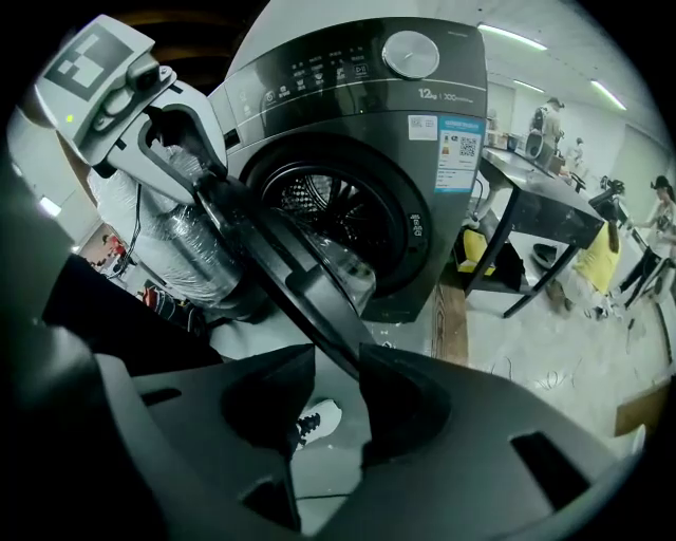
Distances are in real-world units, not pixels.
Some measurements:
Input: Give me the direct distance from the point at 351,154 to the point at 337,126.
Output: It's about 4.6 centimeters.
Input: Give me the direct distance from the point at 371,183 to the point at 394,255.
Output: It's about 17.6 centimeters.
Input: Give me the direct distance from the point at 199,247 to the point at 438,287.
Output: It's about 110.6 centimeters.
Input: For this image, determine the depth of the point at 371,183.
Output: Around 24.2 centimeters.
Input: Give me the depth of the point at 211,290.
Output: The point at 211,290 sits about 58.8 centimeters away.
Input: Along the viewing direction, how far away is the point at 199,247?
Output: I'd say 52.6 centimeters.
